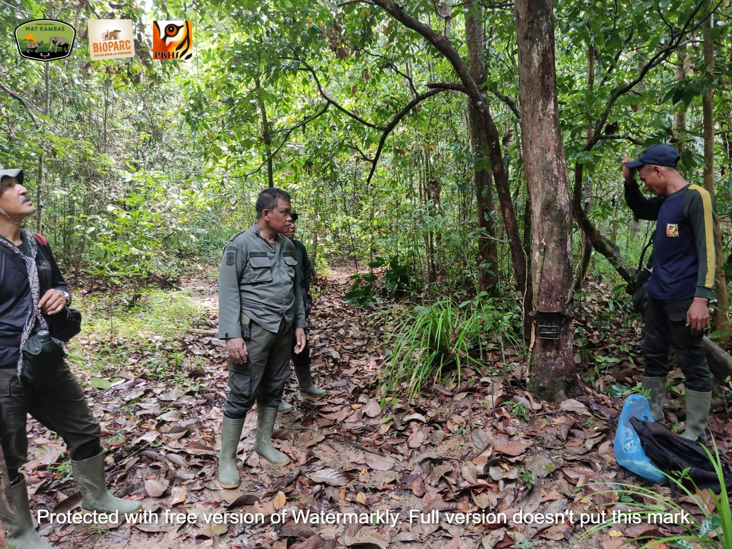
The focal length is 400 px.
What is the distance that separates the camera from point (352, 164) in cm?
1136

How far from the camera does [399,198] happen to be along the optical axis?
27.9 ft

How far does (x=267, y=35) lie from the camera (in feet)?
15.9

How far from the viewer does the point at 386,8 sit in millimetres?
3824

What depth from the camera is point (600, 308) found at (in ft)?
18.7

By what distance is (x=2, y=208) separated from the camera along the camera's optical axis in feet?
7.24

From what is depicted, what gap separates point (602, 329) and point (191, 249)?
522 inches

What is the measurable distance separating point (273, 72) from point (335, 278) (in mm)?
6905

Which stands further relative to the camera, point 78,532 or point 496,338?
point 496,338

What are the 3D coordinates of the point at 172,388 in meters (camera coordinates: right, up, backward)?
(-2.16, -1.28, -4.51)

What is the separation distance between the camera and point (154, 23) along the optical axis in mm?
5348

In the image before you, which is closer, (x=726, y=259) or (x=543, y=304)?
(x=543, y=304)

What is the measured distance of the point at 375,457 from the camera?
11.0 ft

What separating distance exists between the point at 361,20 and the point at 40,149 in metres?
4.78

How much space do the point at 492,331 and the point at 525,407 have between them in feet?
4.53

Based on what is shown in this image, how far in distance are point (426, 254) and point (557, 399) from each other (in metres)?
3.99

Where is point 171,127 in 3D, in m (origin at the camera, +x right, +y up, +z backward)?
(-4.89, 3.68, -10.12)

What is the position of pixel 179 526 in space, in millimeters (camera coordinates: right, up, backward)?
(-1239, -1673, -2674)

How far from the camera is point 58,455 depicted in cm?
330

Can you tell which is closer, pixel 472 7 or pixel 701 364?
pixel 701 364

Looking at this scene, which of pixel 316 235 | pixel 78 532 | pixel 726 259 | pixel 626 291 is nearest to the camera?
pixel 78 532

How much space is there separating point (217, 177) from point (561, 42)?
21.6 feet

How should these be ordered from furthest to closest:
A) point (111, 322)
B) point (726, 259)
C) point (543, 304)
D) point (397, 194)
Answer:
point (397, 194)
point (111, 322)
point (726, 259)
point (543, 304)
